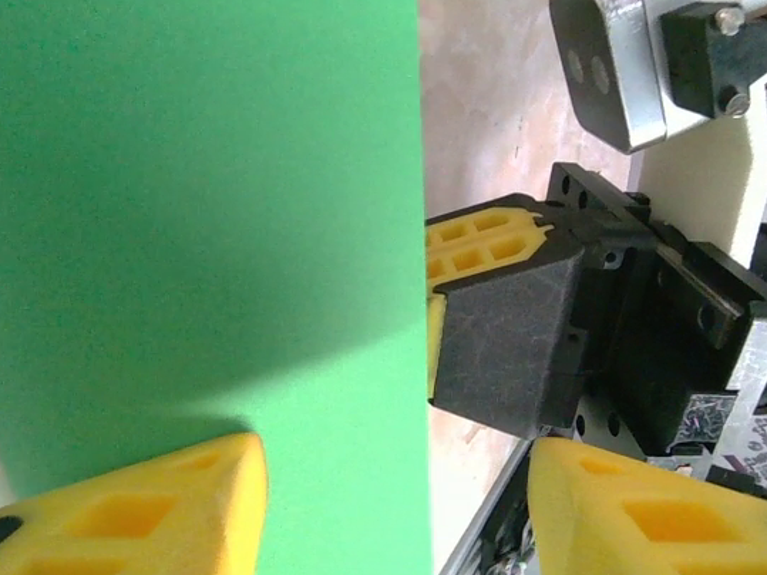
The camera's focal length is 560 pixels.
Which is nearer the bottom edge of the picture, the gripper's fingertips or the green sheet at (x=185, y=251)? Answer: the gripper's fingertips
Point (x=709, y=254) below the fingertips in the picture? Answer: no
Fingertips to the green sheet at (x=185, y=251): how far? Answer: about 4.9 cm
